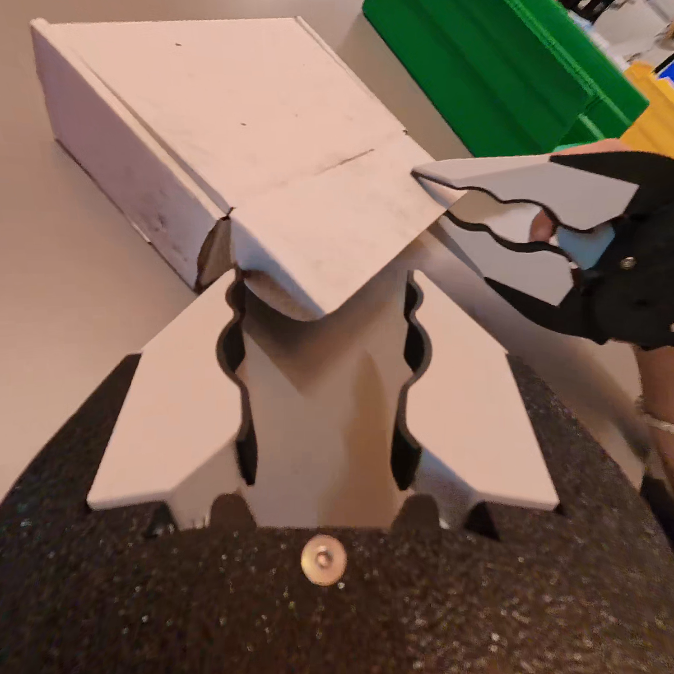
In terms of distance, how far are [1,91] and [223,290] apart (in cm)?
17.0

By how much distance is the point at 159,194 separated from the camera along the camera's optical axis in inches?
5.55

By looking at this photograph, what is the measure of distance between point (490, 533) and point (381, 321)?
6.39 inches

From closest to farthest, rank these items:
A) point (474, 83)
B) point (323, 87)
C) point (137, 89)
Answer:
point (137, 89) < point (323, 87) < point (474, 83)

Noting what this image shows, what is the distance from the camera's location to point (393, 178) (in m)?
0.188

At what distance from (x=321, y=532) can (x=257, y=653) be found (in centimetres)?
1.5

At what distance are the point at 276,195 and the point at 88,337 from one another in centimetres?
9.4

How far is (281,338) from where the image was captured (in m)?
0.183

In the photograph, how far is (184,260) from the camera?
0.515 feet

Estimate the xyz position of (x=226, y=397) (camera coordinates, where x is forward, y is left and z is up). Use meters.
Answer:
(0.081, 0.024, -0.013)

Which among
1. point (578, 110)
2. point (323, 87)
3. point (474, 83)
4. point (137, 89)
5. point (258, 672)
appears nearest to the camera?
point (258, 672)

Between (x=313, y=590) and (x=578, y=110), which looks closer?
(x=313, y=590)

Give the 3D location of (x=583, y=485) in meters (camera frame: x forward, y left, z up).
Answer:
(0.067, -0.043, -0.026)

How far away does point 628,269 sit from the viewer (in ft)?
0.583

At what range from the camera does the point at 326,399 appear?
181mm

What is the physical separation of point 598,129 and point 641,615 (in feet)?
1.731

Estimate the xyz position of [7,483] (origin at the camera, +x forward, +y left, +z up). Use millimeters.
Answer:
(116, 105, -46)

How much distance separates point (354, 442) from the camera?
179mm

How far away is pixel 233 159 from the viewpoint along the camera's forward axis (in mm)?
141

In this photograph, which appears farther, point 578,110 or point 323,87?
point 578,110

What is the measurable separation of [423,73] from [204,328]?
41.3 centimetres

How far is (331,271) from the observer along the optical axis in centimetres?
14.1
